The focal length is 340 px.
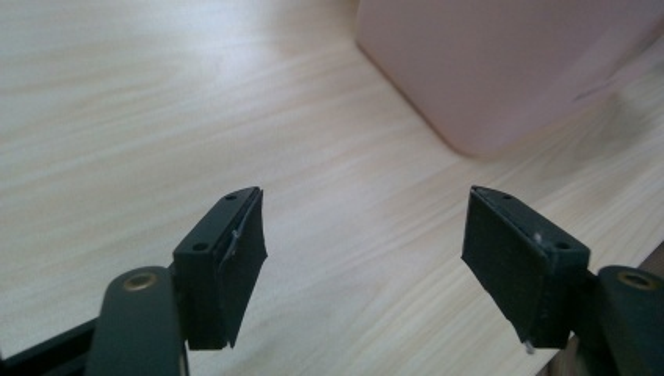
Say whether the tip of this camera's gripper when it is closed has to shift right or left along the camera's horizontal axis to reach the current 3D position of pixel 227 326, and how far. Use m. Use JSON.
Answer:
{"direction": "left", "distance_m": 0.032}

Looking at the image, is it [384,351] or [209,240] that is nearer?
[209,240]

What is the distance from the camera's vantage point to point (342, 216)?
183 millimetres

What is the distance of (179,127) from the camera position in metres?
0.192

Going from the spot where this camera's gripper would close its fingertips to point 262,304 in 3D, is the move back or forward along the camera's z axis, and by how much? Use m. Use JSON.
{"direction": "forward", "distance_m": 0.038}

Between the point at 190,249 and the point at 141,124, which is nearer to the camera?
the point at 190,249

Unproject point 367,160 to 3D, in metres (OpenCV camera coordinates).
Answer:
(0.021, -0.017, 0.207)

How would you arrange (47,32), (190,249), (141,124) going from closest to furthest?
(190,249) < (141,124) < (47,32)

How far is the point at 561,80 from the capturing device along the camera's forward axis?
165mm

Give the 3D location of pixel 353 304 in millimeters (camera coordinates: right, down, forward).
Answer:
(10, 55, 160)

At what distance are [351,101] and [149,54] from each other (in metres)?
0.134

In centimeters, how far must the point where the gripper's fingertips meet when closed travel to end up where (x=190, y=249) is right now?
5.9

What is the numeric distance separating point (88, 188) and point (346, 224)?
12.8 cm

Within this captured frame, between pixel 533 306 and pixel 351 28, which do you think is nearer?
pixel 533 306

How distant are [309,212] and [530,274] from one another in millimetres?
122

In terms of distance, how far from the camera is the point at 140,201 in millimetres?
165

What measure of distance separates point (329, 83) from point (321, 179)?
0.262 ft

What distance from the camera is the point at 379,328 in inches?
6.18

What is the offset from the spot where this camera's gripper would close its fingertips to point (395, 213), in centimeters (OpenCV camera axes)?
(2.6, 0.7, 7.8)

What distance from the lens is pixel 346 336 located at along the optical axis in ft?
0.499

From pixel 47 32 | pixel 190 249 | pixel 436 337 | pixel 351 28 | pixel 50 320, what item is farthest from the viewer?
pixel 351 28

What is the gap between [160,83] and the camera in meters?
0.206

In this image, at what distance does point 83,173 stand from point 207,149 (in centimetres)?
5.9

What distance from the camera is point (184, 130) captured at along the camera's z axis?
19.2 cm

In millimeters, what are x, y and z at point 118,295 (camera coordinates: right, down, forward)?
(-40, 20, 63)

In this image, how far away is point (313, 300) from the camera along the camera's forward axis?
15.8 cm
